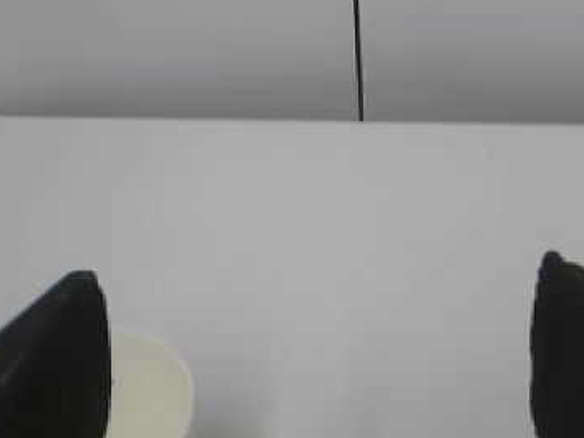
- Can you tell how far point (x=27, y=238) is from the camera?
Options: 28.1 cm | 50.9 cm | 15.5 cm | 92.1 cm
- 50.9 cm
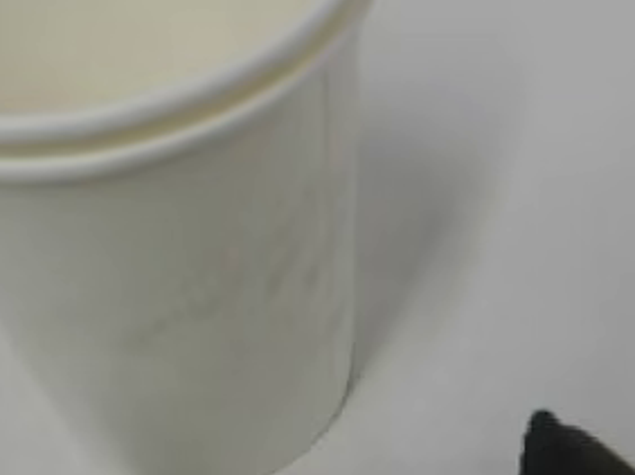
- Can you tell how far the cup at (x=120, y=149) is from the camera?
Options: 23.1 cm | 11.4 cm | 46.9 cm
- 11.4 cm
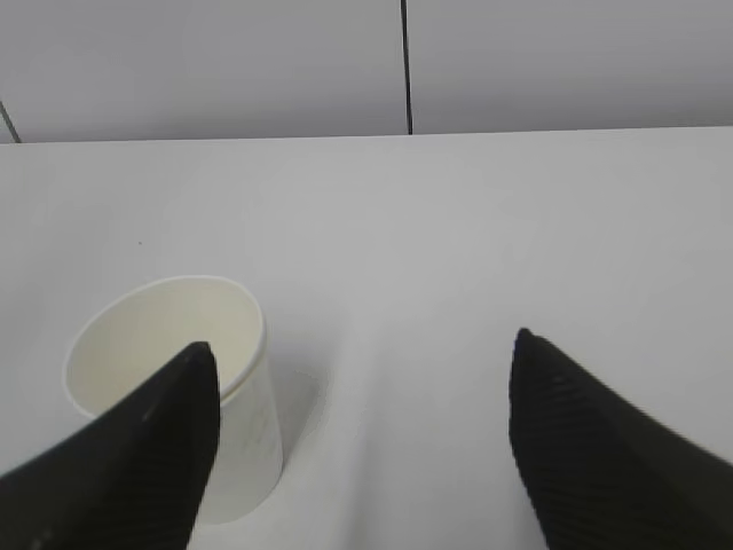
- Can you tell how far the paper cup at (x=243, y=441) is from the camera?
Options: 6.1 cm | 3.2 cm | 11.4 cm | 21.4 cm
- 21.4 cm
